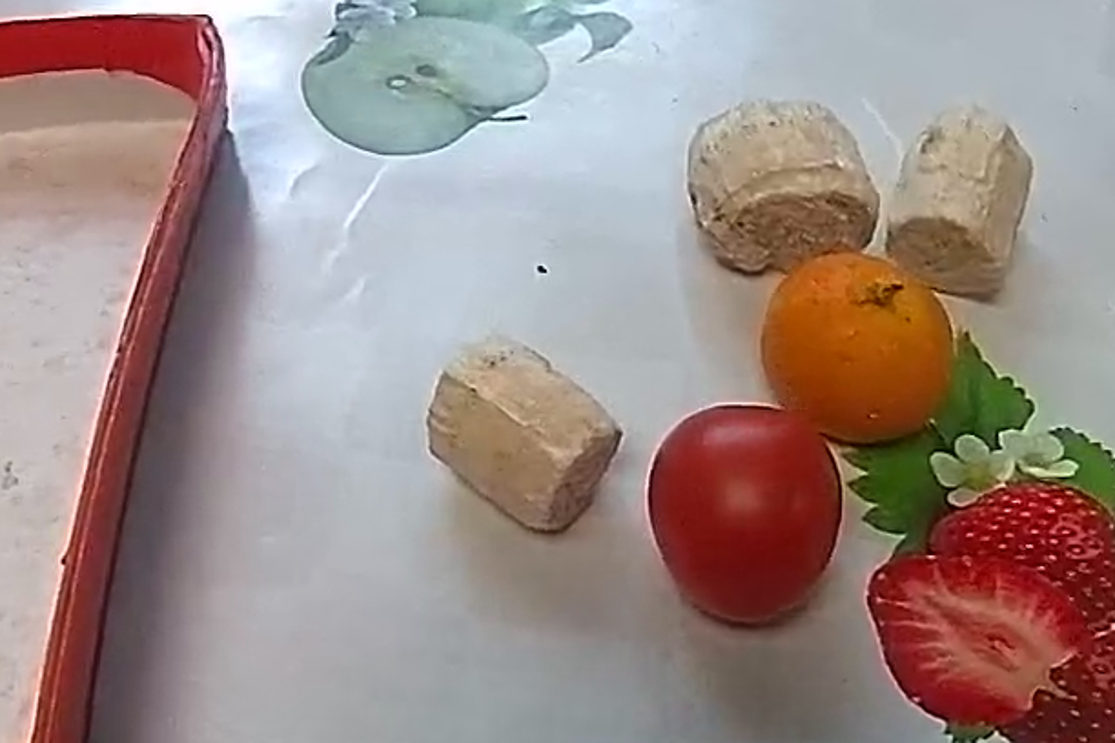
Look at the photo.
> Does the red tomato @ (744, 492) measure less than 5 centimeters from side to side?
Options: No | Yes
Yes
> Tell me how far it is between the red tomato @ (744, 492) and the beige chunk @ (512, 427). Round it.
4 centimeters.
